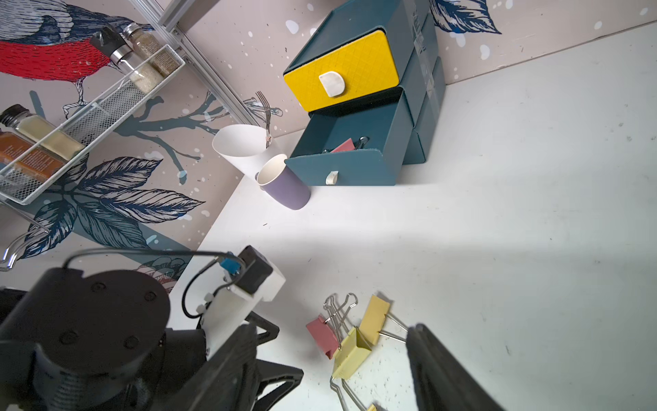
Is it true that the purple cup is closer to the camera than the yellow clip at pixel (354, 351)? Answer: no
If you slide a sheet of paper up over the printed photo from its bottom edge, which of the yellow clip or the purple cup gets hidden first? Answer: the yellow clip
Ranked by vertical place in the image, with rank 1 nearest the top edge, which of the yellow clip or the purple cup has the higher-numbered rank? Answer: the yellow clip
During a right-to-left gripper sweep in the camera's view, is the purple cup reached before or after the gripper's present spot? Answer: after
